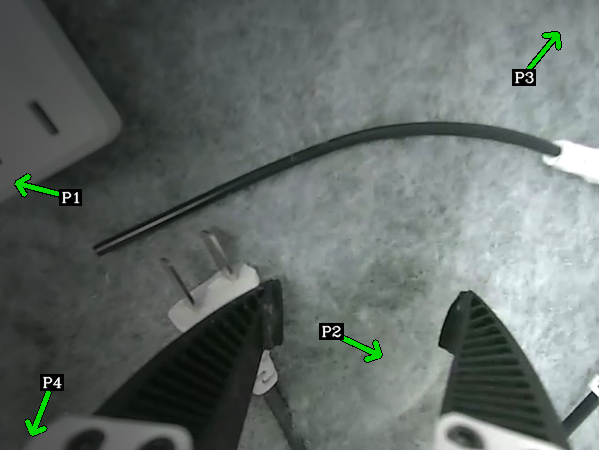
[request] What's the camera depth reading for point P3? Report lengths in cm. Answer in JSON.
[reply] {"value_cm": 12.4}
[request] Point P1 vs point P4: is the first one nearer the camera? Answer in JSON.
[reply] {"value": true}
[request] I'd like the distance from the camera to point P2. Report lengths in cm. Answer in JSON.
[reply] {"value_cm": 14.3}
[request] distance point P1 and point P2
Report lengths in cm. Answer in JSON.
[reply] {"value_cm": 11.4}
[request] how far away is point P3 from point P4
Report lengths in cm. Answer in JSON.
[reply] {"value_cm": 19.2}
